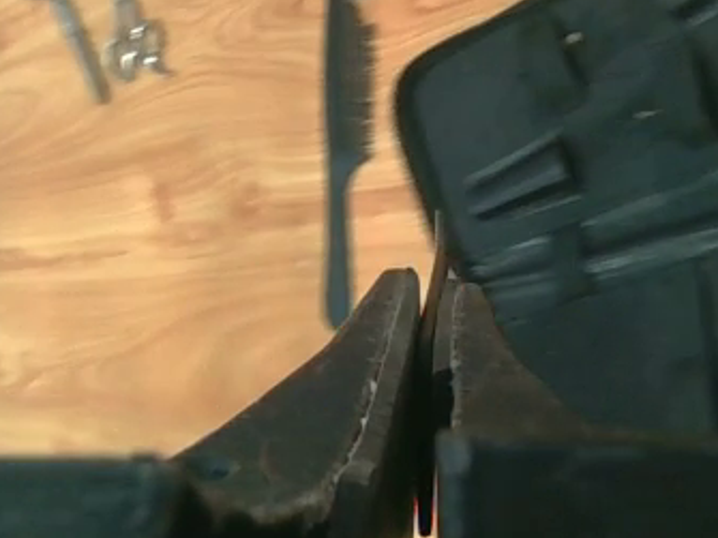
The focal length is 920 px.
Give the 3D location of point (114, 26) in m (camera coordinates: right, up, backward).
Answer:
(-0.161, 0.162, -0.623)

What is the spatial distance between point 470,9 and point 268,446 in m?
0.356

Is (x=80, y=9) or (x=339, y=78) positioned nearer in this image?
(x=339, y=78)

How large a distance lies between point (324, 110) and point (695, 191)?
216 mm

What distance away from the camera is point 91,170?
26.07 inches

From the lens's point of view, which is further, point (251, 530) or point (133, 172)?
point (133, 172)

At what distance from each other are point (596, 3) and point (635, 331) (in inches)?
4.99

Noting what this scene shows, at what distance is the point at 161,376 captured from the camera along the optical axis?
0.622 m

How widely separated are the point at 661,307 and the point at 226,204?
29.4 centimetres

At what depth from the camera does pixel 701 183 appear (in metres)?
0.327

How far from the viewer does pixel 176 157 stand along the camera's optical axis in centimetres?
58.6

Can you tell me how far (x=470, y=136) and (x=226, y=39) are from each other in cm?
20.5

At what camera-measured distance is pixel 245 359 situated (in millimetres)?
554

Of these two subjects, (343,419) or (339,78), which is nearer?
(343,419)

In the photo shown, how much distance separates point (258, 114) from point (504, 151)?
185 mm

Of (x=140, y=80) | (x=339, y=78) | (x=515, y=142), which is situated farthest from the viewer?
(x=140, y=80)

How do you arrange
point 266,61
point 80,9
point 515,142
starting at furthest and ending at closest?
point 80,9 > point 266,61 > point 515,142

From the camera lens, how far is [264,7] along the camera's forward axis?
0.511 metres

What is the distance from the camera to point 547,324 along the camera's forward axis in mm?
380

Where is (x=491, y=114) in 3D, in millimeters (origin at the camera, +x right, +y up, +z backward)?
(57, 66, -385)

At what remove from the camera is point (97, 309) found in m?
0.672

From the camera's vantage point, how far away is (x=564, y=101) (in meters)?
0.358

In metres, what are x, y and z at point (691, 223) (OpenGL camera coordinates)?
(0.124, 0.016, -0.331)
